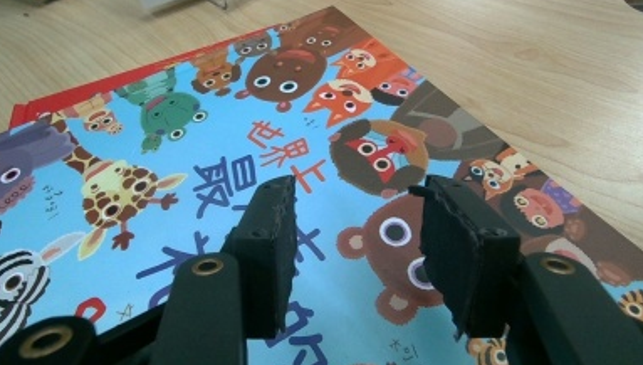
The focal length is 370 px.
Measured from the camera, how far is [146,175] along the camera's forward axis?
0.16m

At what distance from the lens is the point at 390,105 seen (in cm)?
17.4

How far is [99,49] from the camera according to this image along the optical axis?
0.28 meters

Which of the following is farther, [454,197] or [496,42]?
[496,42]

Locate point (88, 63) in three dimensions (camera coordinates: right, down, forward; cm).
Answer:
(-17.0, -8.7, 26.8)

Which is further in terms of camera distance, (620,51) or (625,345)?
(620,51)

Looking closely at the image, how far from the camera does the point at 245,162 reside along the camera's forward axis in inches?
6.40

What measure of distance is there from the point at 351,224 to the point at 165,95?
0.428ft

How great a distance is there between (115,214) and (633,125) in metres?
0.24

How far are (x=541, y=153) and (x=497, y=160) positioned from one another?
0.139 feet

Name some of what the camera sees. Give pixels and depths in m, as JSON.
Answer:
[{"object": "animal-cover book", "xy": [227, 150], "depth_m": 0.168}]

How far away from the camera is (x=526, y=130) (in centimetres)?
18.2

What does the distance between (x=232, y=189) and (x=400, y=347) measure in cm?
8.9

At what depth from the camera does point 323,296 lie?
0.398 ft

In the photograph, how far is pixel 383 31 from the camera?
250mm

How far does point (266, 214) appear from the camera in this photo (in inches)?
2.98

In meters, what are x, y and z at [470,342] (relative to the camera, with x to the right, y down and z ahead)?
(0.045, 0.048, 0.107)

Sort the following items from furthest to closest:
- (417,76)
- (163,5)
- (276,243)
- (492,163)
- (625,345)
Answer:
(163,5)
(417,76)
(492,163)
(276,243)
(625,345)
